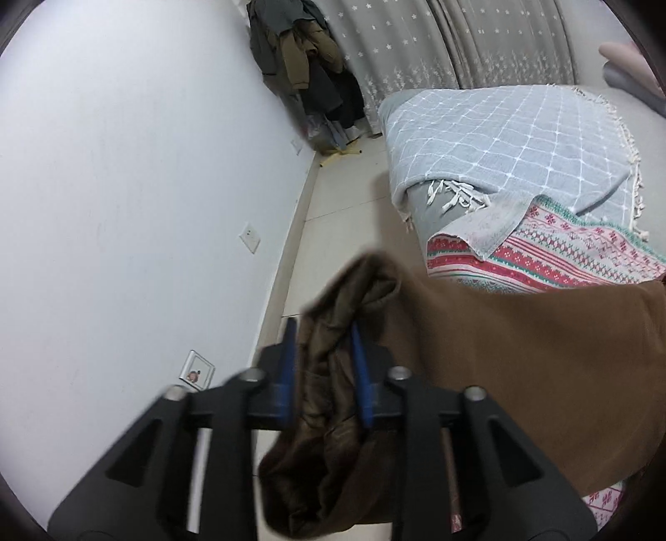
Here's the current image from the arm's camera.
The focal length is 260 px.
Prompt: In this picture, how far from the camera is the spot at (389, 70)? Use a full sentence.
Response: By my estimate, the spot at (389, 70) is 1.311m from the camera.

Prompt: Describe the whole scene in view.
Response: A black gripper with blue on its inner fingers is around a bunched part of a brown cloth that stretches off to the right. Behind it, patterned covers lie over a sofa or bed on the right, with a plain wall on the left. Dark clothes hang at the far end of the narrow floor space, near patterned curtains.

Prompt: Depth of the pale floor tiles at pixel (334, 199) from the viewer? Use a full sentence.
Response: The range from the camera to the pale floor tiles at pixel (334, 199) is 1.461m.

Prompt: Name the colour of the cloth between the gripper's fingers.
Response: The cloth is brown.

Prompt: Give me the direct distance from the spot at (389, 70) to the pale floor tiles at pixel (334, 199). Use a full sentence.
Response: The vector from the spot at (389, 70) to the pale floor tiles at pixel (334, 199) has a length of 1.016m.

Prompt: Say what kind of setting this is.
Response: It is an indoor living space, with a narrow strip of tiled floor between a wall and a sofa or bed.

